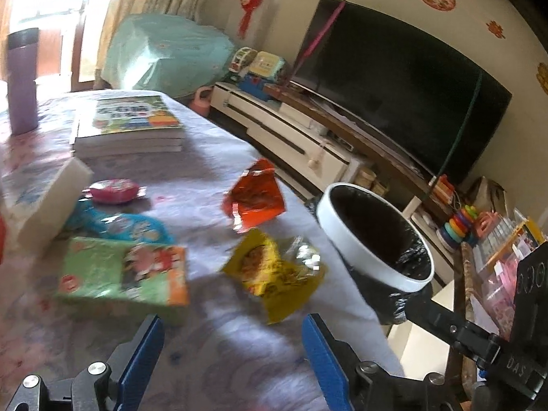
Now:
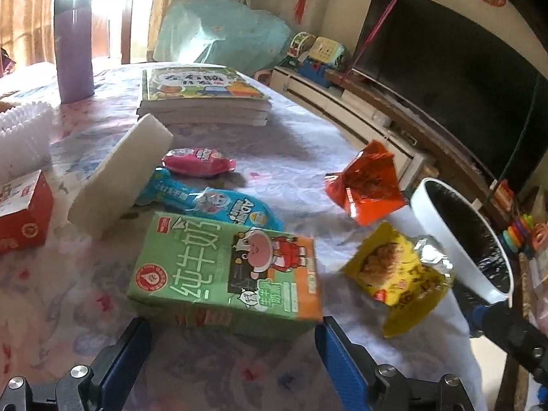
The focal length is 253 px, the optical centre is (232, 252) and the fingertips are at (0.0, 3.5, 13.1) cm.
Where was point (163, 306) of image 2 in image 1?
[79, 304]
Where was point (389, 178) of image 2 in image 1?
[272, 190]
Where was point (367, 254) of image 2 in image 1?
[242, 256]
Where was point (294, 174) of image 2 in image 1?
[195, 194]
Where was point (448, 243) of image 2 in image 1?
[345, 240]
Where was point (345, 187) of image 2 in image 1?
[232, 202]
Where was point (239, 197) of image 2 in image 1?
[140, 219]
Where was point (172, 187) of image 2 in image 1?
[92, 214]
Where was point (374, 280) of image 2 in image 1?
[248, 277]
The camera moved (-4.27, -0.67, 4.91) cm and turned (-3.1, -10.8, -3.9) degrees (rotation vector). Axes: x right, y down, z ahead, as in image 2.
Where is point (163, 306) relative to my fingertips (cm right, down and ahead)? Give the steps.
Match in image 1: (79, 304)
Lens distortion: too large to triangulate
Estimated depth ≈ 10.8 cm
Right of the camera ≈ -3.1 cm
Down from the camera ≈ 2.5 cm
Offset = (right, down, depth) - fingertips = (-3.1, 2.5, 10.8) - (0.0, 3.5, 13.1) = (-3.1, -1.0, -2.3) cm
Would the fingertips close on that exact spot? maybe
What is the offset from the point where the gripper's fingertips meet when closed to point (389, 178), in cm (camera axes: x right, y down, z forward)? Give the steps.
Match in image 1: (272, 190)
Lens distortion: too large to triangulate
Estimated depth ≈ 16.5 cm
Right of the camera ≈ 12.4 cm
Down from the camera ≈ -5.8 cm
Offset = (right, down, depth) - fingertips = (12.4, -5.8, 16.5) - (0.0, 3.5, 13.1) = (12.4, -9.3, 3.4) cm
Would the fingertips close on that exact spot? no
